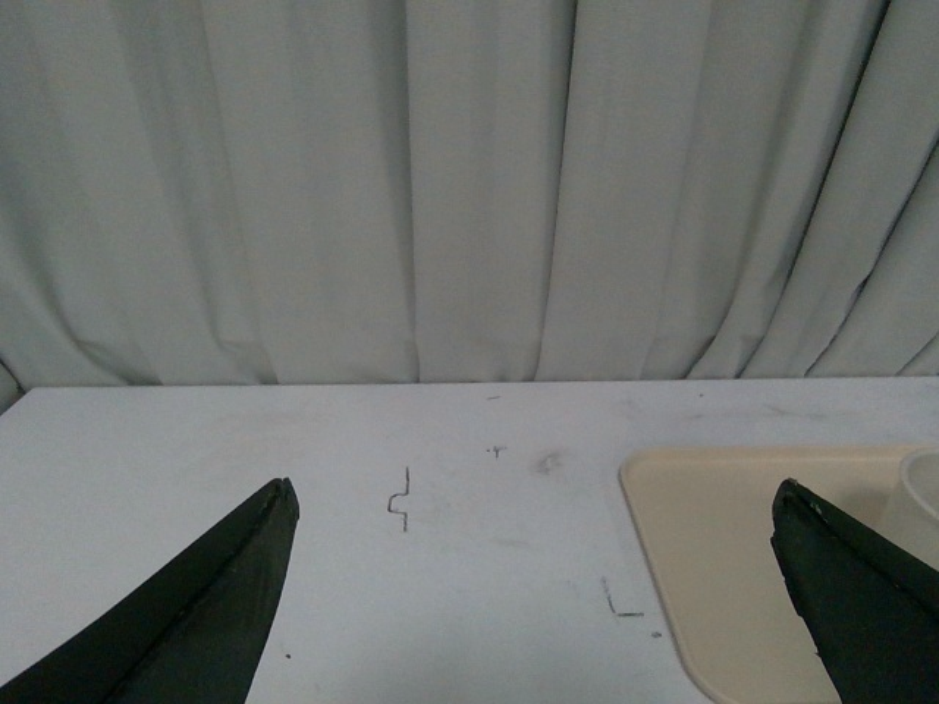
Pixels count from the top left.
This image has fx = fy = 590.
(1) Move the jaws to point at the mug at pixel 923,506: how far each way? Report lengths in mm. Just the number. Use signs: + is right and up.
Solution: 247, -164
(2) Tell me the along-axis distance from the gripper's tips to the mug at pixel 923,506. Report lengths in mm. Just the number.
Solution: 163
